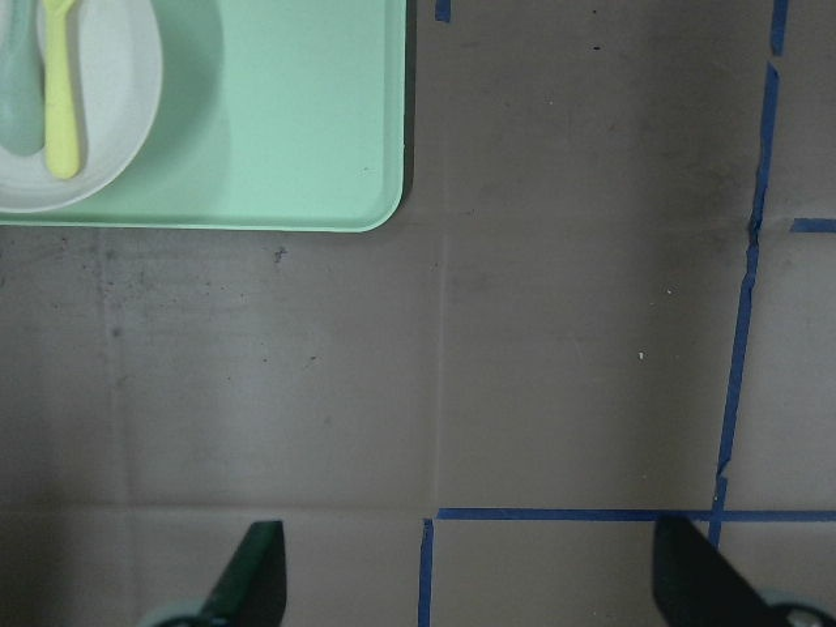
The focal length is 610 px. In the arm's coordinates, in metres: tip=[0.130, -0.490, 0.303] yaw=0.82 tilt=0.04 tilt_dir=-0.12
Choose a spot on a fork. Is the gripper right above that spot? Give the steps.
Fork: pixel (58, 93)
Going straight down, the gripper lands at: (430, 338)
Error right in the picture ≈ -0.253 m
Error up in the picture ≈ 0.181 m
Picture right, in the arm's axes = (cos(yaw), sin(yaw)) = (cos(0.82), sin(0.82)) = (0.682, 0.731)
Picture up, in the arm's axes = (-sin(yaw), cos(yaw)) = (-0.731, 0.682)
Move = error right * picture right + error up * picture up = -0.253 * (0.682, 0.731) + 0.181 * (-0.731, 0.682) = (-0.305, -0.062) m
Target = tip + move = (0.130, -0.490) + (-0.305, -0.062) = (-0.175, -0.552) m
Length of the move = sqrt((-0.305)^2 + (-0.062)^2) = 0.311 m
Lined up (within 0.02 m)? 0.311 >= 0.02, so no
